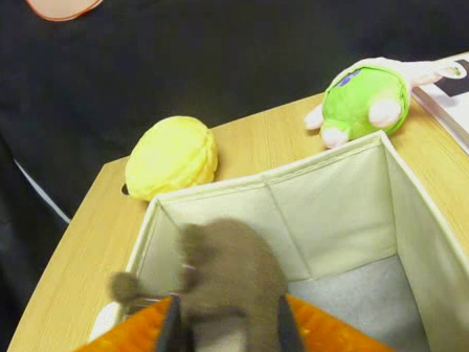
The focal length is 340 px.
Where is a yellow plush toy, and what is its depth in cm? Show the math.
Pixel: (172, 160)
Opposite edges: (125, 168), (215, 141)
Apparent size = √((215 - 125)² + (168 - 141)²) = 94 px
Actual size ≈ 15.2 cm
Depth = focal length · actual size / apparent size = 340 · 15.2 / 94 = 55.0 cm
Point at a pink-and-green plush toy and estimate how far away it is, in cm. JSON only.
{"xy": [367, 97], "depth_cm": 41.3}
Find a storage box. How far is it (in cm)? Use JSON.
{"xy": [339, 207], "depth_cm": 26.1}
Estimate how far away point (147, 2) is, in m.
0.64
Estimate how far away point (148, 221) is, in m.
0.25
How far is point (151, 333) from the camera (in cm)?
10.6
